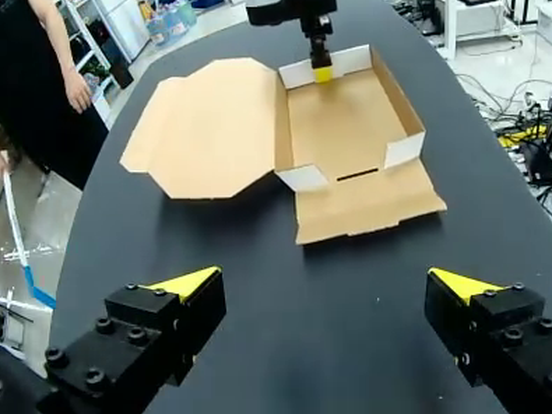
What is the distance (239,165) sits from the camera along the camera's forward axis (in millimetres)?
290

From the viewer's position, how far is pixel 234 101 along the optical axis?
345 millimetres

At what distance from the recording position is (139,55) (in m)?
3.495

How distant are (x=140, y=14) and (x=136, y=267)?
15.203ft

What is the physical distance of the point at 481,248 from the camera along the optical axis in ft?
0.698

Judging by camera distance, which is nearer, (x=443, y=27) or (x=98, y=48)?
(x=443, y=27)

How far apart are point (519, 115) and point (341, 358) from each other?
58.07 inches

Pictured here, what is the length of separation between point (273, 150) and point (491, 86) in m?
1.583

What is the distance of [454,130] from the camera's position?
11.11 inches

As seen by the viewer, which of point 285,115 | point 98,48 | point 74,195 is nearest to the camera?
point 285,115

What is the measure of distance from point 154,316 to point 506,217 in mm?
283

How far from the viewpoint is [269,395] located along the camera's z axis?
0.722 feet

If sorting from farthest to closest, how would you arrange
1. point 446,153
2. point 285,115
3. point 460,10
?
1. point 460,10
2. point 285,115
3. point 446,153

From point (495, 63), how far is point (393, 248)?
1795 mm

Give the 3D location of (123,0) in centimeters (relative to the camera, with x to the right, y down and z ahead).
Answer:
(-234.3, -274.3, 302.6)

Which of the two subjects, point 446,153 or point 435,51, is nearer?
point 446,153

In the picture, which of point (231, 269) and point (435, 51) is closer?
point (231, 269)

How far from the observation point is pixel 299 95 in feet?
1.321

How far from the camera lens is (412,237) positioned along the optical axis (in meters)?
0.246

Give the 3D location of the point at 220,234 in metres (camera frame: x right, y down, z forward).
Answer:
(-0.063, 0.031, 0.328)

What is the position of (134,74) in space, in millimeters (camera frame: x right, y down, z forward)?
(-1798, -1514, 3063)

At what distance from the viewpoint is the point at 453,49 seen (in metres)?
1.341

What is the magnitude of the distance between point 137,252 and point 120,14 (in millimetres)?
4227
